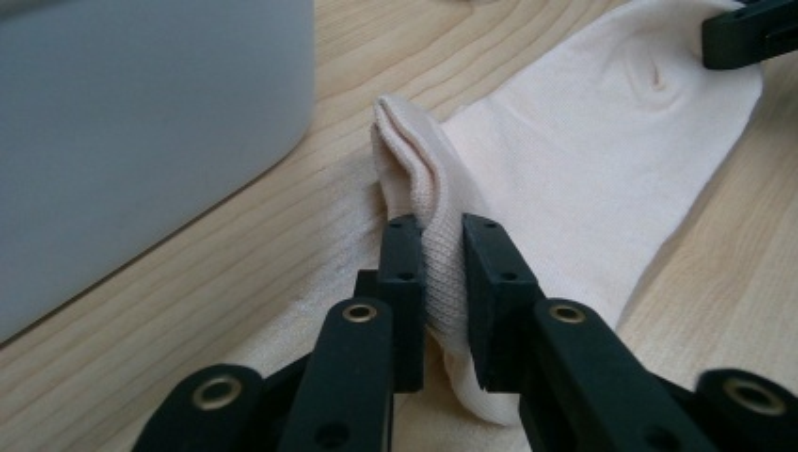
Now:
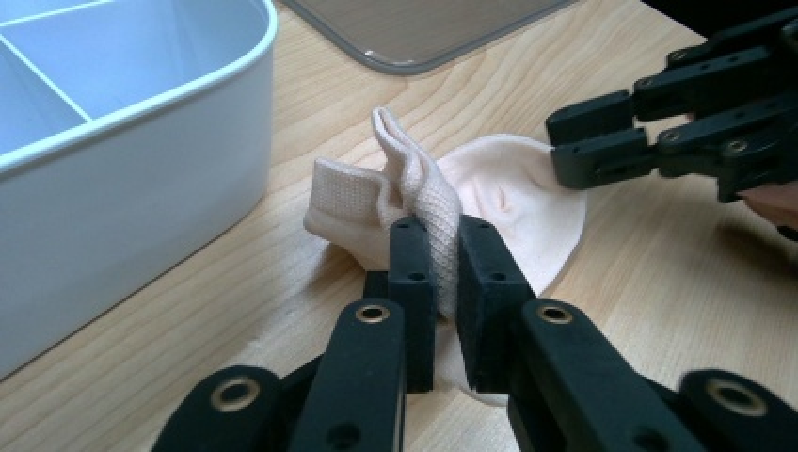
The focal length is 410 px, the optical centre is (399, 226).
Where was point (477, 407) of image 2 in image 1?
hidden
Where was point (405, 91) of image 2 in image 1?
[471, 16]
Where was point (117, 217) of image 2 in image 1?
[118, 134]
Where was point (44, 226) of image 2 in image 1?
[10, 133]
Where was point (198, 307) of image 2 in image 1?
[233, 261]
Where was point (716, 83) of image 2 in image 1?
out of view
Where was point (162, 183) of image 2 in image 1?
[173, 91]
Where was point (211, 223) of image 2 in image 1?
[245, 160]
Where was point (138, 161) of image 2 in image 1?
[132, 48]
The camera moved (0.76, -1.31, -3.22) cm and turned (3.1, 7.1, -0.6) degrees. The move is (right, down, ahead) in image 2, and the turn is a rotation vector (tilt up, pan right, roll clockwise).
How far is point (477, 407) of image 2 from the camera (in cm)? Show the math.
In image 1: hidden, so can't triangulate
Estimated depth: about 15.1 cm
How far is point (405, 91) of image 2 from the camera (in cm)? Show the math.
In image 1: (471, 16)
Lens distortion: small
With the camera's turn undone = (471, 16) rotated by (-3.1, -7.1, 0.6) degrees = (420, 46)
Disparity in y = 46 - 91 = -45 px
Pixels from centre = 46 - 226 = -180 px
Depth = (focal length * move down - pixels from centre * move ahead) / disparity = (410 * (-1.31) - (-180) * (-3.22)) / (-45) = (-537.1 - 579.6) / (-45) = -1116.7 / (-45) = 24.8 cm
